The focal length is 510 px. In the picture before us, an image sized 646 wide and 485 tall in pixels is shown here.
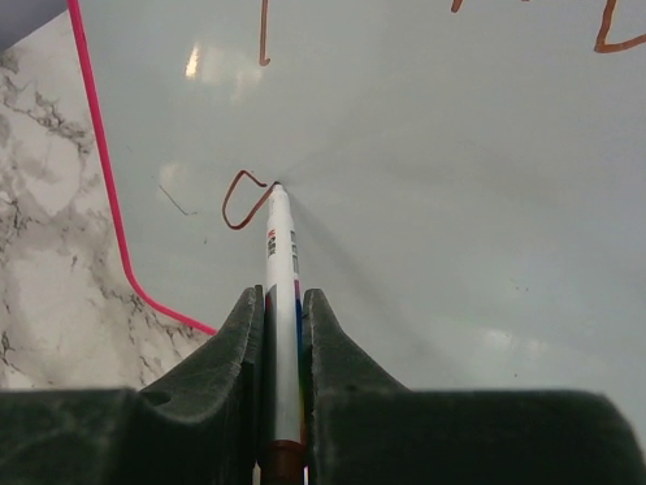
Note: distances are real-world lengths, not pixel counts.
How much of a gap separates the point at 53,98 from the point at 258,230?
32.0 cm

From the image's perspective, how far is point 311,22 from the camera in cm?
16.8

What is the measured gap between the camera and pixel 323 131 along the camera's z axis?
188 millimetres

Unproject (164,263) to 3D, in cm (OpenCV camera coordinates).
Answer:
(-8.5, 1.1, 27.1)

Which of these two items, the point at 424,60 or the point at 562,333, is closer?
the point at 424,60

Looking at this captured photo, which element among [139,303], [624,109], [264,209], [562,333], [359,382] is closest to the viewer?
[359,382]

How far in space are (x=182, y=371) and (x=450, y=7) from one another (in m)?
0.125

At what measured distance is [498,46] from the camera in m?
0.148

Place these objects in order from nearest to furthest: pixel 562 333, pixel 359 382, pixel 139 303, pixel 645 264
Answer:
1. pixel 359 382
2. pixel 645 264
3. pixel 562 333
4. pixel 139 303

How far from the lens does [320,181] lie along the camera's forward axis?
0.201 metres

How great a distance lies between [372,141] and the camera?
0.182 m

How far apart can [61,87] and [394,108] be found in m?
0.386

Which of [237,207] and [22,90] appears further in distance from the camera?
[22,90]

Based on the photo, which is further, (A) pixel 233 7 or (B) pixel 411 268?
(B) pixel 411 268

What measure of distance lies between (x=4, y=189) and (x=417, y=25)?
14.64 inches

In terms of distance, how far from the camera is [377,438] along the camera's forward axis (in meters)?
0.033

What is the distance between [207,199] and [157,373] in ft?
0.438

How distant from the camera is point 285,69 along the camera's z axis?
0.181 meters

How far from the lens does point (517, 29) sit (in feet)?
0.473

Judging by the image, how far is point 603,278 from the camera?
173 millimetres

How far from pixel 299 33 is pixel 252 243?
9.9 cm

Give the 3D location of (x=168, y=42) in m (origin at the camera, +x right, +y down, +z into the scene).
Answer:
(-0.060, -0.078, 0.195)

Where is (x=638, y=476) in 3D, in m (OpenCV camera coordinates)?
(0.020, 0.015, 0.032)
